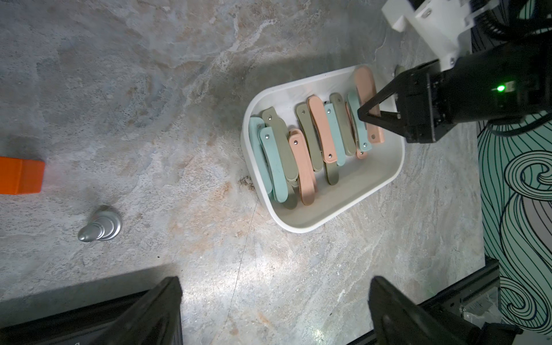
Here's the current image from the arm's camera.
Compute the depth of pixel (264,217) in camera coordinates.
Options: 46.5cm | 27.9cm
27.9cm
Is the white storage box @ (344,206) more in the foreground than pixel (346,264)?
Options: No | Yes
Yes
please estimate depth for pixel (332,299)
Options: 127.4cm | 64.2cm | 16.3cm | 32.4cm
32.4cm
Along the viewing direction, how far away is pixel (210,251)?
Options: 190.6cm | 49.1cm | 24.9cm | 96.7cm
24.9cm
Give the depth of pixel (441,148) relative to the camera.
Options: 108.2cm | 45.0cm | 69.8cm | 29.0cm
45.0cm
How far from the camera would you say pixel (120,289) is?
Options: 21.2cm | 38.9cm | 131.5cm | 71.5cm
21.2cm
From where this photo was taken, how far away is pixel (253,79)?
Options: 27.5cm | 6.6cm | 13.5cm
27.5cm
